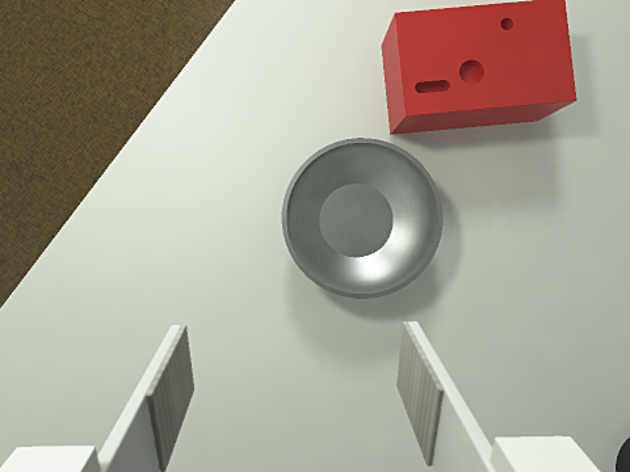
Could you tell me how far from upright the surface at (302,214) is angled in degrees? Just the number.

51

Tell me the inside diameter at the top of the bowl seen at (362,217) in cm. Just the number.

15.6

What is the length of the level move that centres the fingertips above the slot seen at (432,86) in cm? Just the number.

23.4

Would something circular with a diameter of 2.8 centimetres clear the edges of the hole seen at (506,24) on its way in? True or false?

False.

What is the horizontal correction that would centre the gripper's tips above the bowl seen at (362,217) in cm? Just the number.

9.1

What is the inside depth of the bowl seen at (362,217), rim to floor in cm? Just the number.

3.8

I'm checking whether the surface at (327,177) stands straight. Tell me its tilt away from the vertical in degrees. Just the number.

54

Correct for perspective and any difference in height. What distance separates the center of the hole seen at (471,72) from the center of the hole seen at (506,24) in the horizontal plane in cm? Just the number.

6.0

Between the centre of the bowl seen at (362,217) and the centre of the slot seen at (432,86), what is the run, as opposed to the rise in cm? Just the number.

14.6

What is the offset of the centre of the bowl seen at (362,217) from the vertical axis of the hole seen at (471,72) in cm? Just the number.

18.0

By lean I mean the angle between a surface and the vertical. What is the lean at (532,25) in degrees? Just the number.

90

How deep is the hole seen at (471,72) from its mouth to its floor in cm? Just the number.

0.9

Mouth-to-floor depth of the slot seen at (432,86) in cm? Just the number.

1.2

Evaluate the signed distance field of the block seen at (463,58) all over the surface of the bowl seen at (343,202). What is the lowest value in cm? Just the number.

2.5

